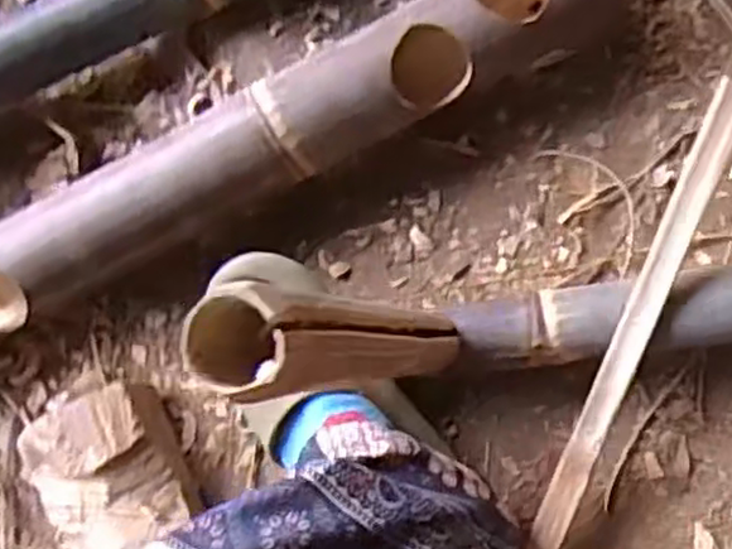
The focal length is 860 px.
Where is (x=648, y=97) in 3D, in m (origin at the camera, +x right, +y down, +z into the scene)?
(0.216, -0.134, 0.639)

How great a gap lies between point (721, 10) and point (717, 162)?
0.184 meters

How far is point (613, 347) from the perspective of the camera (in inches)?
21.84

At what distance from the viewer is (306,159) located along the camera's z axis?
0.621 meters

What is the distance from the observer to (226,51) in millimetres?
704

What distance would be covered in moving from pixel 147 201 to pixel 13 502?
0.274 meters

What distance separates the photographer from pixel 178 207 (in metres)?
0.607

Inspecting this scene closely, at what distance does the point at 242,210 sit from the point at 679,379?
34.4 centimetres

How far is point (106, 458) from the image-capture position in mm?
620

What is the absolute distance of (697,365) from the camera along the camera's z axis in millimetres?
597

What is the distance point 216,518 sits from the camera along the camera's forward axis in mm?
474

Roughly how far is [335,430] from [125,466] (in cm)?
17.1

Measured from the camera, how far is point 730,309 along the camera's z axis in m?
0.535

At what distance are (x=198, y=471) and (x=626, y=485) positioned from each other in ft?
1.066

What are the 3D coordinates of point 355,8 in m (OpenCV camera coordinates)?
(-0.005, -0.213, 0.708)

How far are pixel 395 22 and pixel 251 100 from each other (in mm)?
114

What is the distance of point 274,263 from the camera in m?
0.583

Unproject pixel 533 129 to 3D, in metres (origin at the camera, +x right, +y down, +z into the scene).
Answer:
(0.131, -0.111, 0.658)
